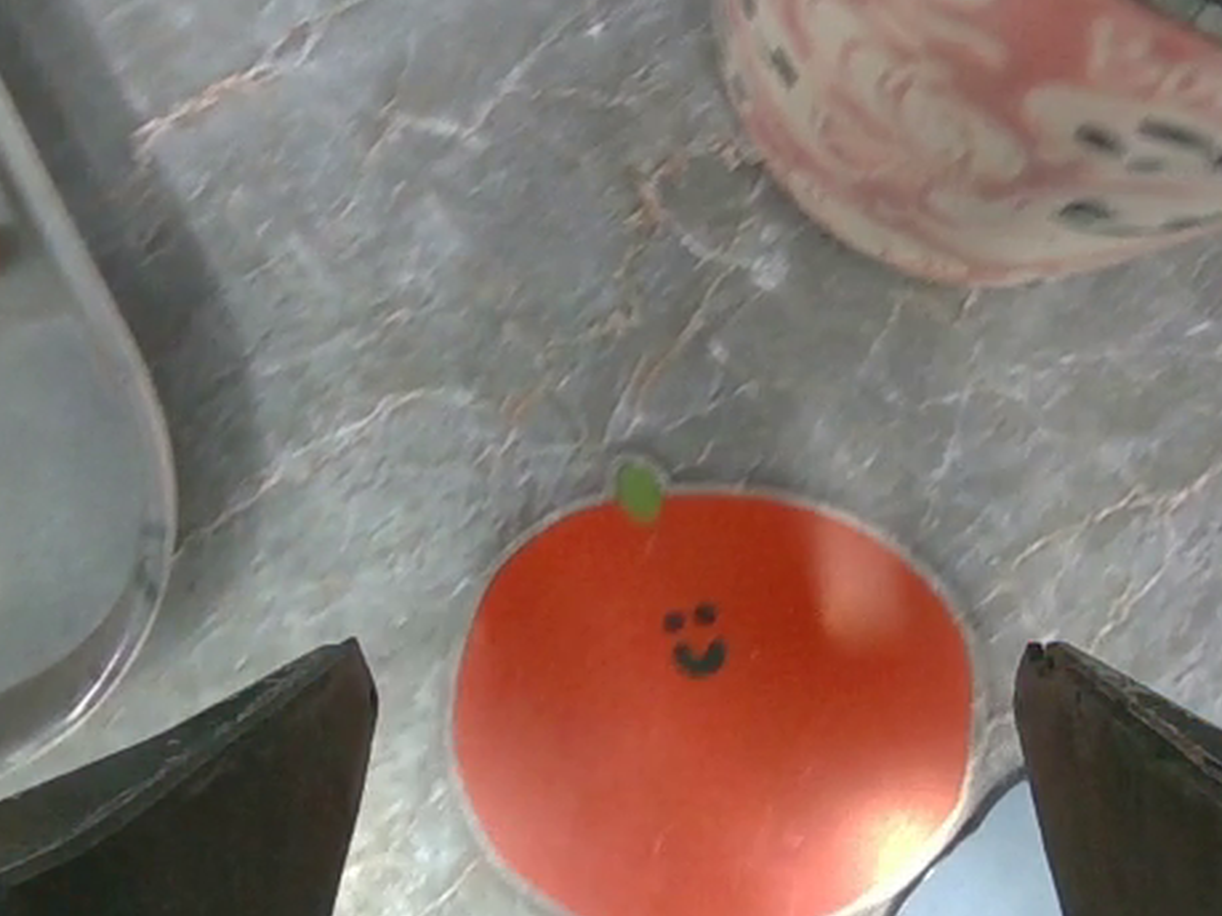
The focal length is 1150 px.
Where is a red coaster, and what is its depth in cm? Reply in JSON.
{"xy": [712, 730], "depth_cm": 18.9}
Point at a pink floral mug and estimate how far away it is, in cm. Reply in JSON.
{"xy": [1050, 78], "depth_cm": 8.3}
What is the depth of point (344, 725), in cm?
13.8
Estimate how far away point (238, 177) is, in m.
0.181
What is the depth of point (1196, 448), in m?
0.186
